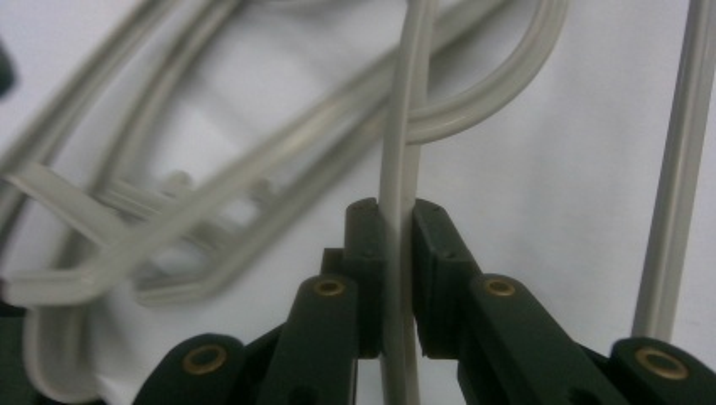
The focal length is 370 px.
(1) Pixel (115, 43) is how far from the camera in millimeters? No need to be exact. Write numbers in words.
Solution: One hundred fifty-two millimetres.
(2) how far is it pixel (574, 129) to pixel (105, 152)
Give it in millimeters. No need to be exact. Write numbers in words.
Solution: Two hundred three millimetres.
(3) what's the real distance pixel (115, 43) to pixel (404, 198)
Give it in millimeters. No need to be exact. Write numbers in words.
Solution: One hundred forty-two millimetres.
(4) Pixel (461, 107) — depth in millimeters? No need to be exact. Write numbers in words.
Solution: Ninety-seven millimetres.
